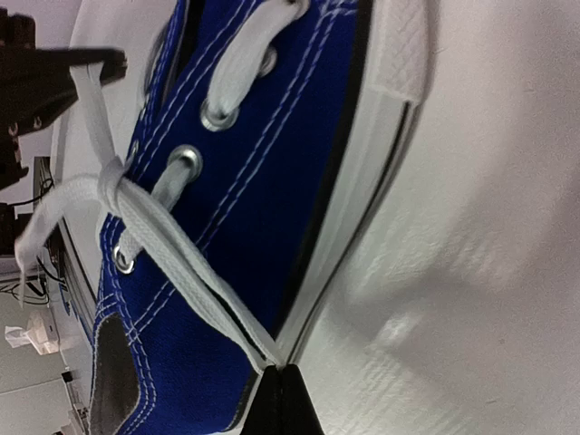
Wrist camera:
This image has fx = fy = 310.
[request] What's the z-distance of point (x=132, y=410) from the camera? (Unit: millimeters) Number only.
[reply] 95
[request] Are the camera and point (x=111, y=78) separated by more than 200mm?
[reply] No
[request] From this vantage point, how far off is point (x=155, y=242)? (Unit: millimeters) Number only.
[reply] 72
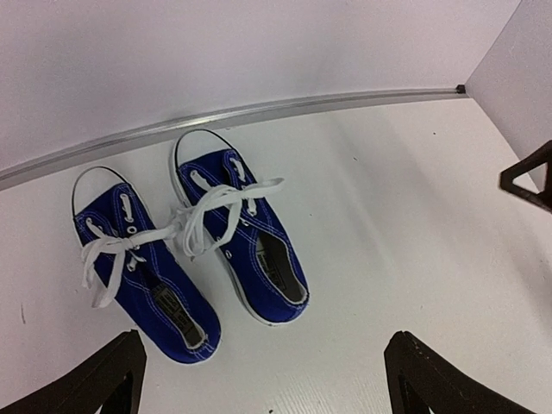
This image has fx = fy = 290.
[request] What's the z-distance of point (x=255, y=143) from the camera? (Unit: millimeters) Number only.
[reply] 404
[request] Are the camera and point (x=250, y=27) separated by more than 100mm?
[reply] Yes
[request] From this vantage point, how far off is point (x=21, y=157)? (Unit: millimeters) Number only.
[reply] 343
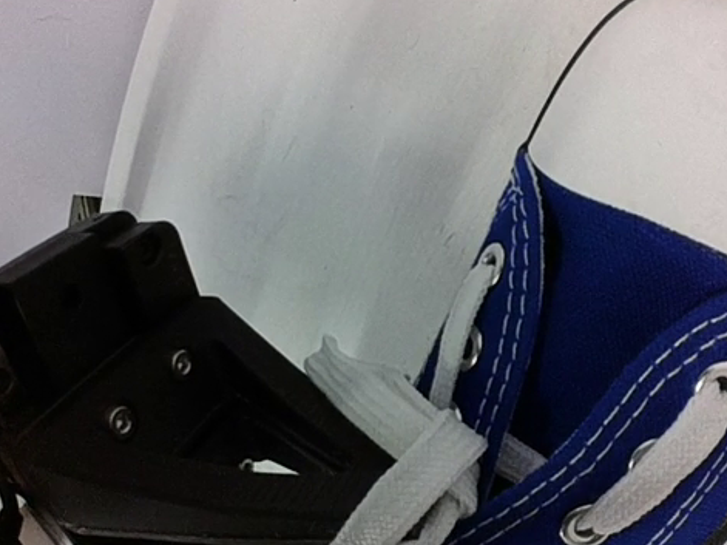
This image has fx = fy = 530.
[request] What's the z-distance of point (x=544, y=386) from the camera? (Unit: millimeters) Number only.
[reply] 91
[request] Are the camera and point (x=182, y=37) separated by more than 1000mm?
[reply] No
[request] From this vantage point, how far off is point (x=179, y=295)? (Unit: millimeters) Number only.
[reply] 133
